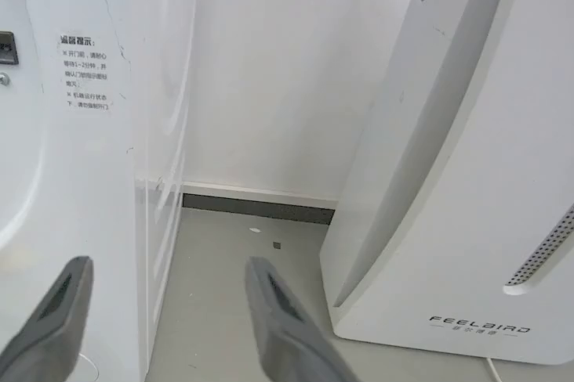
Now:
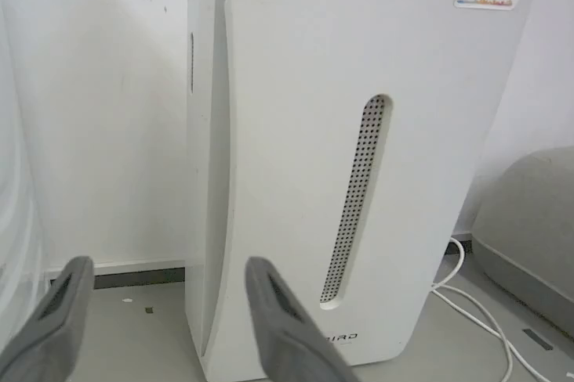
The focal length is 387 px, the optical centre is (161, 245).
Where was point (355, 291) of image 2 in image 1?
[551, 282]
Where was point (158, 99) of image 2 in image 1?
[357, 5]
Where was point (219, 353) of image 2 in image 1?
[361, 307]
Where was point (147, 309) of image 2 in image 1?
[275, 244]
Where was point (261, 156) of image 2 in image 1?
[513, 93]
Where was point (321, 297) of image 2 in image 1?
[512, 279]
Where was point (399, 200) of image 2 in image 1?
out of view
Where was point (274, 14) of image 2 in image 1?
out of view
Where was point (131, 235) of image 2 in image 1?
[277, 162]
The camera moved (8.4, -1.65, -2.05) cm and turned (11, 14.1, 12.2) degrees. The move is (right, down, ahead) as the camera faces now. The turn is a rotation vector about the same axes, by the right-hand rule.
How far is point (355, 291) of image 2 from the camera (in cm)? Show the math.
Match in image 1: (551, 282)
Lens distortion: too large to triangulate
Depth by eye ≈ 59.6 cm
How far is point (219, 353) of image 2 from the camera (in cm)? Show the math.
Match in image 1: (361, 307)
Lens distortion: small
Without the rotation = (361, 307) rotated by (-11, -14.1, -12.2) degrees = (273, 344)
Parallax in x = 273 − 219 = 54 px
Pixels from centre = 273 − 161 = 112 px
Depth = (focal length × move right − pixels from centre × move ahead) ÷ parallax = (387 × 8.4 − 112 × (-2.05)) ÷ 54 = (3250.8 − (-229.6)) ÷ 54 = 3480.4 ÷ 54 = 64.5 cm
